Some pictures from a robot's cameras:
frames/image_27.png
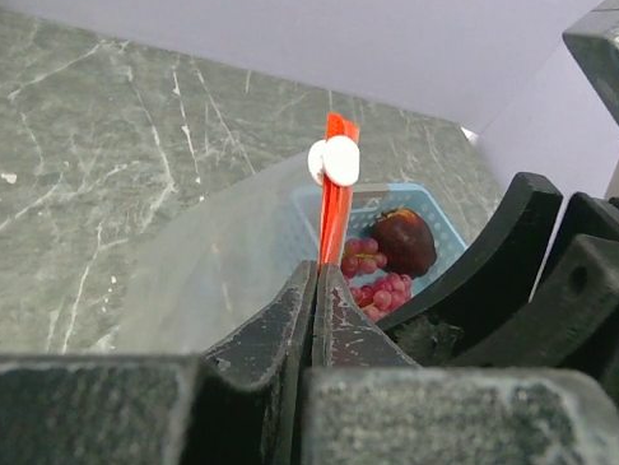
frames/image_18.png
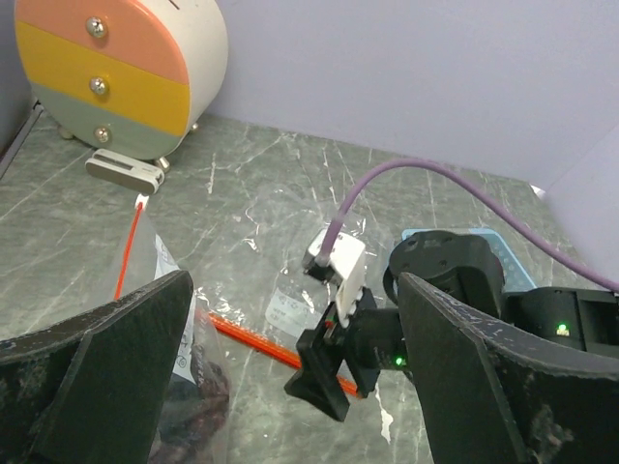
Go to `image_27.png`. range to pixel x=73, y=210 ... 471 mm
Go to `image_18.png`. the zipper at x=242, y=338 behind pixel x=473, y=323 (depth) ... 374 mm
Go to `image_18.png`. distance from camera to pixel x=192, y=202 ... 590 mm
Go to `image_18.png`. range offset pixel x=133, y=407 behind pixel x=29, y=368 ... 39 mm
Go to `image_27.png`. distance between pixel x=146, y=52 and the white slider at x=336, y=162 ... 612 mm
